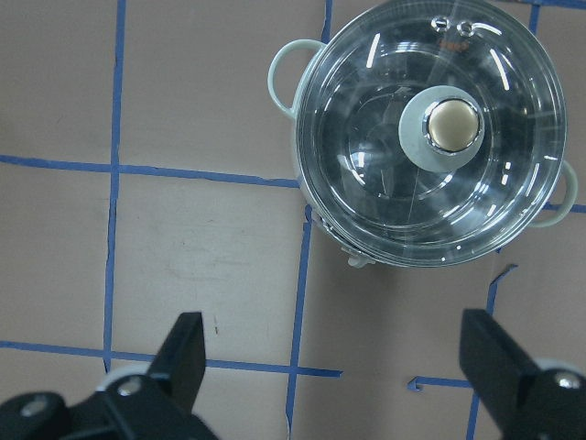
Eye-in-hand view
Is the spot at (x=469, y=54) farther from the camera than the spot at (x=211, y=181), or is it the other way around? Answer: spot at (x=211, y=181)
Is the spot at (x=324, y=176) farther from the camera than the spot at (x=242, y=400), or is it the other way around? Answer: spot at (x=242, y=400)
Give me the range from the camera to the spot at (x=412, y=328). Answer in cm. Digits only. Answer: 53.9
